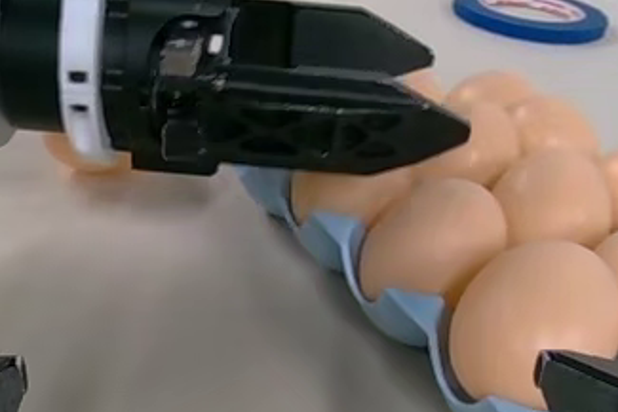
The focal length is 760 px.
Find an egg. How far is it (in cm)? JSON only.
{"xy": [548, 295], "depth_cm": 19.9}
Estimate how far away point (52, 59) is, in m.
0.224
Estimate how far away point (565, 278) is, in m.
0.200
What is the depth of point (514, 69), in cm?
50.2
